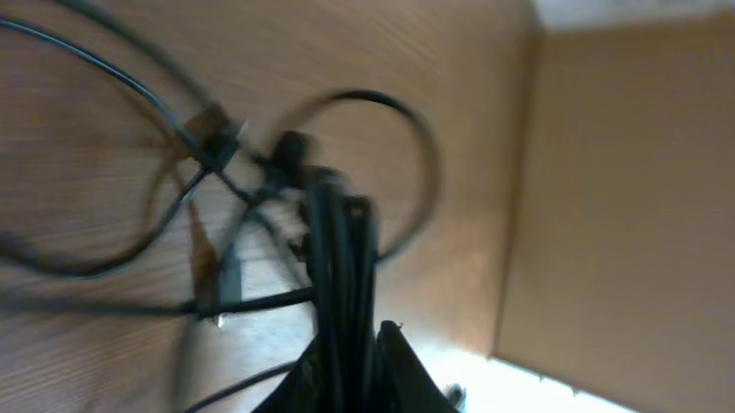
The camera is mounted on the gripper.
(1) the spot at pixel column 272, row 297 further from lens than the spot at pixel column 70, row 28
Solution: yes
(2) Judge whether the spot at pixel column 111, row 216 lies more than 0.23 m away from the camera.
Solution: no
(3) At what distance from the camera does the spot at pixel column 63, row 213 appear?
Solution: 0.132 m
